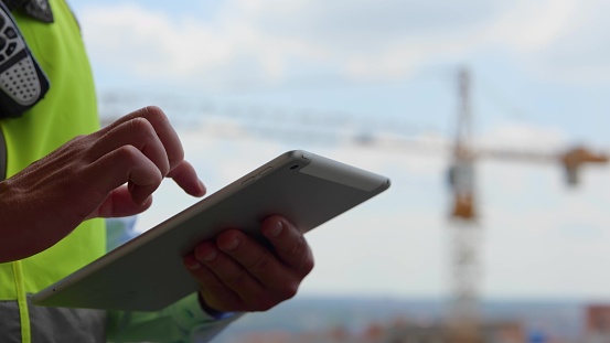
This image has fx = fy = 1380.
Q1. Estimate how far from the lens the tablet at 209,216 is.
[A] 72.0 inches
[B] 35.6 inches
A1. [B] 35.6 inches

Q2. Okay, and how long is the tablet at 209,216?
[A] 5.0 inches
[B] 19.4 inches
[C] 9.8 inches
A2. [C] 9.8 inches

